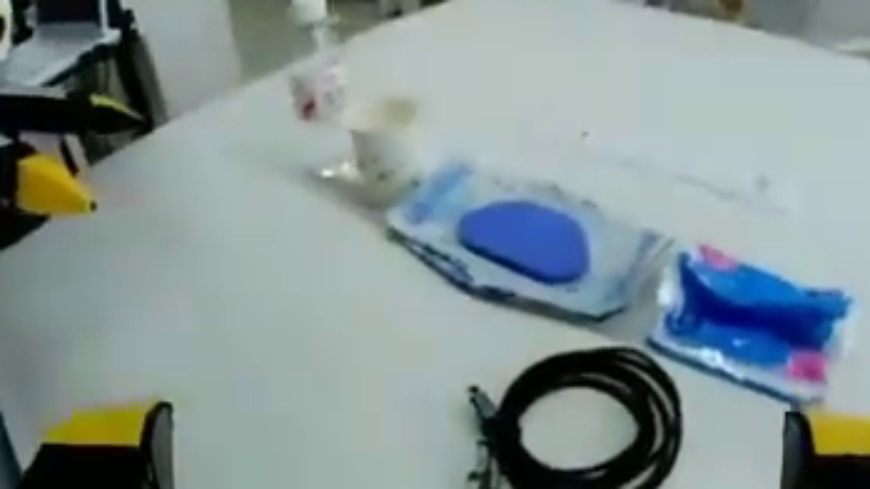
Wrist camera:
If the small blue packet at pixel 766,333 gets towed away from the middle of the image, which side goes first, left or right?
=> right
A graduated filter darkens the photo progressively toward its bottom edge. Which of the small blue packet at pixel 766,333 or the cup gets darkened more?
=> the small blue packet
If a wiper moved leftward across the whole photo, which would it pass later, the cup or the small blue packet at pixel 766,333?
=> the cup
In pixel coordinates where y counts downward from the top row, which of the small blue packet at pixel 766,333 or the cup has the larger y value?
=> the small blue packet
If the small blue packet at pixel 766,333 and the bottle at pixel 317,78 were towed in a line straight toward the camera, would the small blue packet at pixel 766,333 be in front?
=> yes
